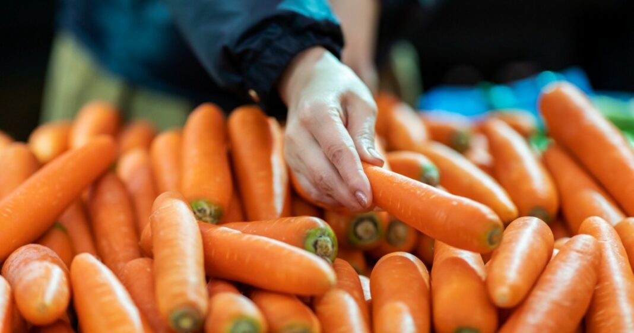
> Guess how far the carrot at (436, 211) is from the lens. In cm, please.
86.9 centimeters
> How far away does pixel (264, 274) sit from the point where this was shot, in cm?
83.8 centimeters
> I want to know how far pixel (366, 195) is from the camera. In cm, please.
91.3 centimeters
